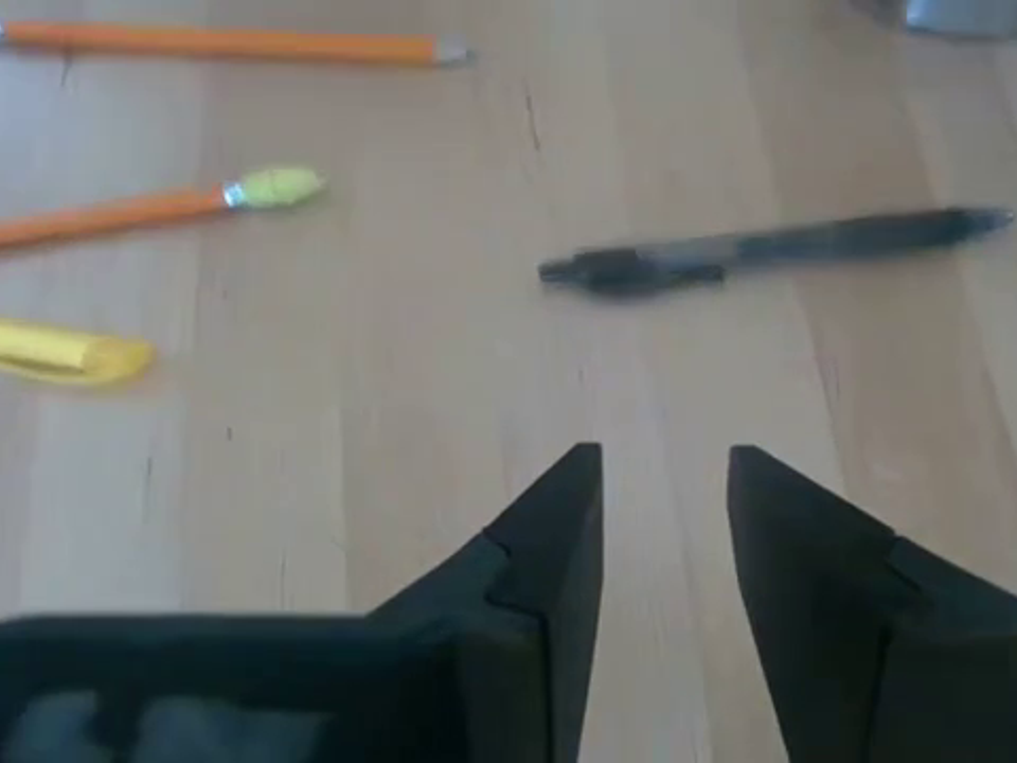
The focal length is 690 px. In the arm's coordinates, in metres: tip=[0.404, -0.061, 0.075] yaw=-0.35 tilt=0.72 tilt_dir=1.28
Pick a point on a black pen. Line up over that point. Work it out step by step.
Black pen: pixel (774, 246)
Spot straight below the gripper: (655, 553)
Offset right in the picture ~ 0.036 m
Offset up in the picture ~ 0.085 m
Picture right, in the arm's axes = (cos(yaw), sin(yaw)) = (cos(-0.35), sin(-0.35)) = (0.939, -0.343)
Picture up, in the arm's axes = (-sin(yaw), cos(yaw)) = (0.343, 0.939)
Move = offset right * picture right + offset up * picture up = 0.036 * (0.939, -0.343) + 0.085 * (0.343, 0.939) = (0.063, 0.067) m
New position = tip + move = (0.404, -0.061) + (0.063, 0.067) = (0.467, 0.006) m
Distance to move = sqrt(0.063**2 + 0.067**2) = 0.092 m
Already lined up (within 0.02 m)? 0.092 >= 0.02, so no
